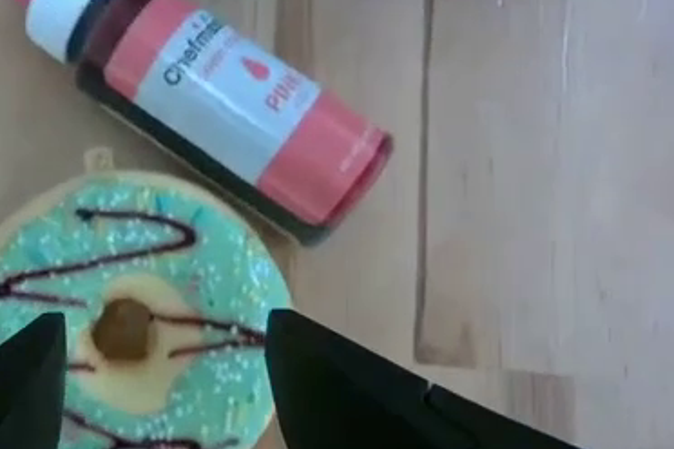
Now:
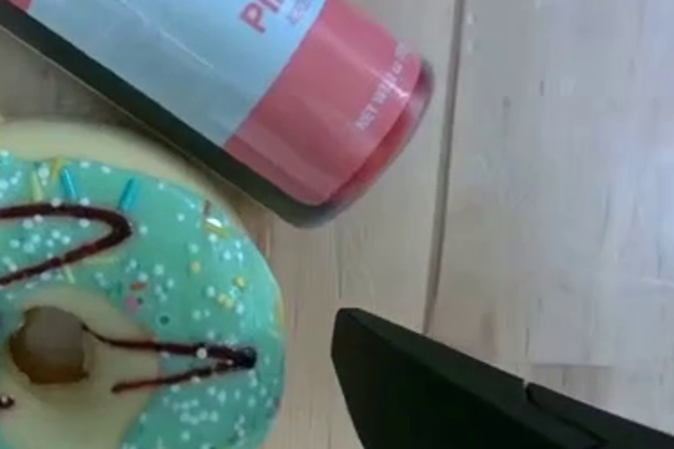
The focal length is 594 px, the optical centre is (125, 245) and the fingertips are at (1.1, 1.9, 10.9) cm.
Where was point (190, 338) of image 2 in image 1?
[227, 318]
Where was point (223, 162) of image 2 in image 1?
[257, 197]
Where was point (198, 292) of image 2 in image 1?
[236, 287]
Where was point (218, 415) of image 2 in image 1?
[241, 377]
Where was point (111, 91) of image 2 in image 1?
[185, 152]
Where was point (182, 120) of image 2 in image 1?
[230, 170]
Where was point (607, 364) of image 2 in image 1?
[568, 375]
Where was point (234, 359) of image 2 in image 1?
[255, 337]
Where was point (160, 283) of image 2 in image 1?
[211, 277]
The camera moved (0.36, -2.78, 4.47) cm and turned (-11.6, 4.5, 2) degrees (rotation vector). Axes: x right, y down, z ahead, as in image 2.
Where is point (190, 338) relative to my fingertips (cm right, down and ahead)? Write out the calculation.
In image 1: (227, 318)
Lens distortion: small
Corrected for the turn = (227, 318) rotated by (11.6, -4.5, -2) degrees = (179, 194)
Disparity in y = 194 - 338 = -144 px
Pixels from centre = 194 - 245 = -51 px
Depth = (focal length * move down - pixels from centre * move ahead) / disparity = (594 * (-2.78) - (-51) * 4.47) / (-144) = (-1651.32 - (-227.97)) / (-144) = -1423.35 / (-144) = 9.9 cm
Right of the camera = (x - centre x) * depth / focal length = (190 - 125) * 9.9 / 594 = 1.1 cm
Down from the camera = (y - centre y) * depth / focal length = (338 - 245) * 9.9 / 594 = 1.6 cm
From the fingertips = (right, down, depth) - fingertips = (1.1, 1.6, 9.9) - (1.1, 1.9, 10.9) = (0.0, -0.3, -1.0) cm
Would the fingertips close on that exact spot? yes
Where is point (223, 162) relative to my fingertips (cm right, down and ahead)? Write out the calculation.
In image 1: (257, 197)
Lens distortion: small
Corrected for the turn = (257, 197) rotated by (11.6, -4.5, -2) degrees = (209, 70)
Disparity in y = 70 - 162 = -92 px
Pixels from centre = 70 - 245 = -175 px
Depth = (focal length * move down - pixels from centre * move ahead) / disparity = (594 * (-2.78) - (-175) * 4.47) / (-92) = (-1651.32 - (-782.25)) / (-92) = -869.07 / (-92) = 9.4 cm
Right of the camera = (x - centre x) * depth / focal length = (223 - 125) * 9.4 / 594 = 1.6 cm
Down from the camera = (y - centre y) * depth / focal length = (162 - 245) * 9.4 / 594 = -1.3 cm
From the fingertips = (right, down, depth) - fingertips = (1.6, -1.3, 9.4) - (1.1, 1.9, 10.9) = (0.5, -3.2, -1.5) cm
Would the fingertips close on that exact spot? no
